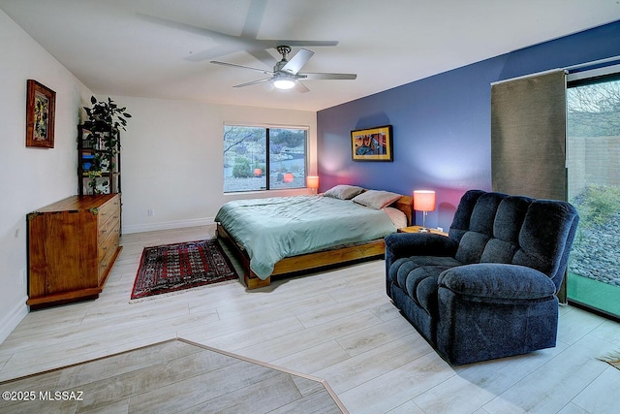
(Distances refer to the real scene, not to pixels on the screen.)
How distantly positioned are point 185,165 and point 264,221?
308 cm

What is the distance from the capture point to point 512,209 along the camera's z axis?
226cm

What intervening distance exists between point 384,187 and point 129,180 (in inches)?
174

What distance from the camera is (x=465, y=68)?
3.61 metres

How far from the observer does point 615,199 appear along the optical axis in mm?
2549

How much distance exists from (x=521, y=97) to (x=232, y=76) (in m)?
3.31

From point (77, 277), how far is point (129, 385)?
4.96 feet

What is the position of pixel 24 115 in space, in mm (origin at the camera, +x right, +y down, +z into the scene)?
(-2455, -784, 2609)

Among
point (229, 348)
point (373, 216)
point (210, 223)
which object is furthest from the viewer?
point (210, 223)

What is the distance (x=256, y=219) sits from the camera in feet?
11.8

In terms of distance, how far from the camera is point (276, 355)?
6.77 feet

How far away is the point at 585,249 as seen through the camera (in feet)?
9.17

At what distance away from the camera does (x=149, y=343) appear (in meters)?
2.20

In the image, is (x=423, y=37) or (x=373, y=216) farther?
(x=373, y=216)

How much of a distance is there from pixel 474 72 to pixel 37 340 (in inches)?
190

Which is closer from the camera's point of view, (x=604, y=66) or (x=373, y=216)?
(x=604, y=66)

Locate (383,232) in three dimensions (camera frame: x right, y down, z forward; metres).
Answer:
(0.95, 0.33, 3.94)

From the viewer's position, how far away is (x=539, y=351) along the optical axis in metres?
2.08

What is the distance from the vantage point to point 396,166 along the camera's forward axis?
15.6 ft

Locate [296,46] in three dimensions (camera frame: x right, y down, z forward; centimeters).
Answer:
(-13, -157, 297)

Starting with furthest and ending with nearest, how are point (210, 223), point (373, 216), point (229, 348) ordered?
point (210, 223) > point (373, 216) > point (229, 348)

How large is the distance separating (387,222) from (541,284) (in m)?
2.18
